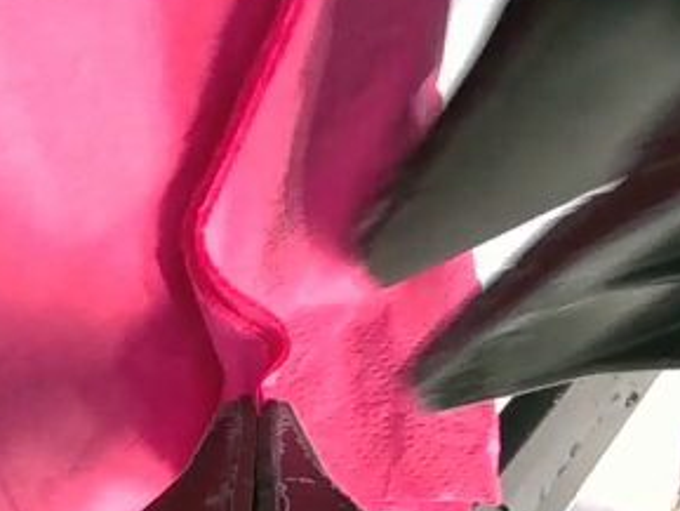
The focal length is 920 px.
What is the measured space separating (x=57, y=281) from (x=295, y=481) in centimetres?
4.6

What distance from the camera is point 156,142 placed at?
0.131 m

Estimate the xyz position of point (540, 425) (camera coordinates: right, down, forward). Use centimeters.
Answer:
(8.1, 7.0, 38.0)

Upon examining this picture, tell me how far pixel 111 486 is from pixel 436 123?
0.082m

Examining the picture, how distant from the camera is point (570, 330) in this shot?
0.145 metres

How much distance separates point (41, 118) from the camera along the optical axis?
0.373 ft

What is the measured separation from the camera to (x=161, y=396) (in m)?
0.156

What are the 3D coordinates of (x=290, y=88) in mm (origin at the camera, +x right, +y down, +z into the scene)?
(-8, -27, 149)

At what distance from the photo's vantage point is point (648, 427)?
62.0 cm

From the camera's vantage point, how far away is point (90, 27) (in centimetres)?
11.4

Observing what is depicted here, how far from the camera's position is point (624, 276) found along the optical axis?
0.453 feet

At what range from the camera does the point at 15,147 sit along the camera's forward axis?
0.113m

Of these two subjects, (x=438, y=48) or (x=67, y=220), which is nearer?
(x=67, y=220)

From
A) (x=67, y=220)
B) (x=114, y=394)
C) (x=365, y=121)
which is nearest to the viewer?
(x=67, y=220)

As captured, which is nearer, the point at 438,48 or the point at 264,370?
the point at 264,370

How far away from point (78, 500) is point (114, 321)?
3.3 cm

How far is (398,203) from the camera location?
0.158 meters

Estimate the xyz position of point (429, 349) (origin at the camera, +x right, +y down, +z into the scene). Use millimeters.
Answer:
(14, 15, 150)

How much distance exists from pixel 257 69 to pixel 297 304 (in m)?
0.048

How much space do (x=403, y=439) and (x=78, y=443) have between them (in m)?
0.073

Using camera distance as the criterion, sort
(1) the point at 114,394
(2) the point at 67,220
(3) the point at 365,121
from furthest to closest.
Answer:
1. (3) the point at 365,121
2. (1) the point at 114,394
3. (2) the point at 67,220

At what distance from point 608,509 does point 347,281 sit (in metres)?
0.511
